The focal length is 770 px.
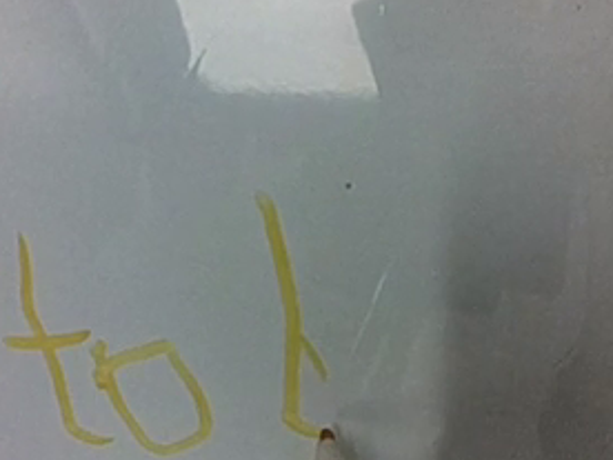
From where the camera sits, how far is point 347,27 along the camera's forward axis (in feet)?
0.429

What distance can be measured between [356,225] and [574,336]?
0.048 m

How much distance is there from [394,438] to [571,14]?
0.299 feet

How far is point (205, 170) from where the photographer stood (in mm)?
144

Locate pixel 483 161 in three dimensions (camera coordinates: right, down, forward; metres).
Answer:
(0.032, -0.012, 0.134)

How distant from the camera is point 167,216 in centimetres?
14.9

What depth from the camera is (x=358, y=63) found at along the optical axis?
0.133 m

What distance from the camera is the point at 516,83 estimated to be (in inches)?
5.08

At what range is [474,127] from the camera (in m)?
0.133

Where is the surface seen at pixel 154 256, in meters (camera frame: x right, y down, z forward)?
(-0.031, 0.005, 0.152)

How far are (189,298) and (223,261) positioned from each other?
11 millimetres

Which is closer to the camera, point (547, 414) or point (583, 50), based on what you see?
point (583, 50)

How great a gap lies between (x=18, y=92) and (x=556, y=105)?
10.3 centimetres

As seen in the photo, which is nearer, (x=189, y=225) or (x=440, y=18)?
(x=440, y=18)

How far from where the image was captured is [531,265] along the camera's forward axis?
13.9 cm

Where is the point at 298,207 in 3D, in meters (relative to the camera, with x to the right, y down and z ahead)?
(-0.001, -0.004, 0.143)

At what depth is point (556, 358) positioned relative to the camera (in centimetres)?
14.4

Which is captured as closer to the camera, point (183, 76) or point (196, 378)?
point (183, 76)

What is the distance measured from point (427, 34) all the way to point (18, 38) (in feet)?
0.259

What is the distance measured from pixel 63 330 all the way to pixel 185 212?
0.042 m

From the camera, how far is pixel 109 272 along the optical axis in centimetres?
15.5
